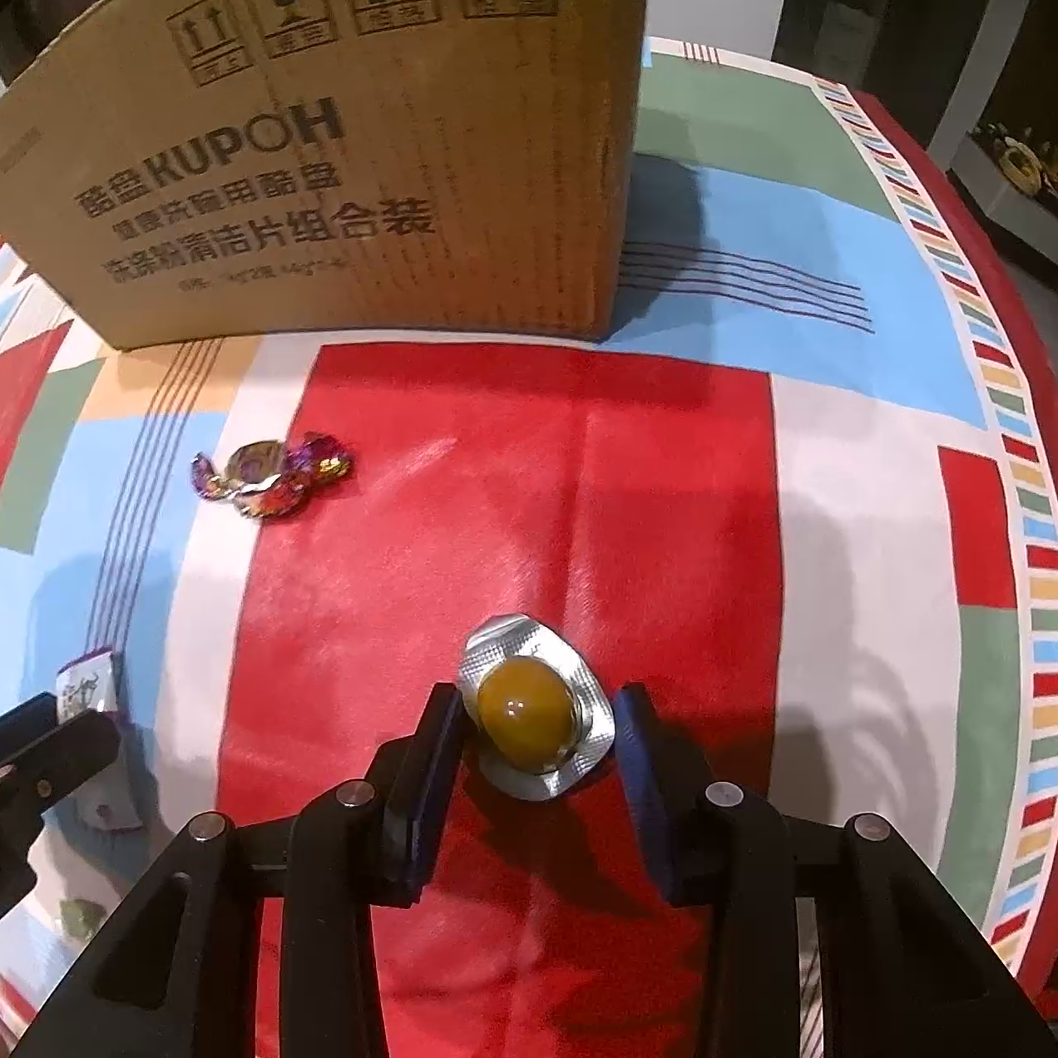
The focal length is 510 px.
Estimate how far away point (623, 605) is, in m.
0.13
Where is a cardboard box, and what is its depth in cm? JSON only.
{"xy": [366, 156], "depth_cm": 8.7}
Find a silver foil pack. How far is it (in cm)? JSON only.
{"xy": [505, 637], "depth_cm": 12.5}
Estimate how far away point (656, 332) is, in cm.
15.7
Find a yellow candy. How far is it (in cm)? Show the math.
Location: (523, 700)
Opposite edges: (495, 666), (562, 759)
Apparent span = sqrt((562 - 495)^2 + (759 - 666)^2) = 115 px
Real span ≈ 2.7 cm
Distance = focal length * real span / apparent span = 510 * 2.7 / 115 = 12.0 cm
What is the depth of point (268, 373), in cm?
16.1
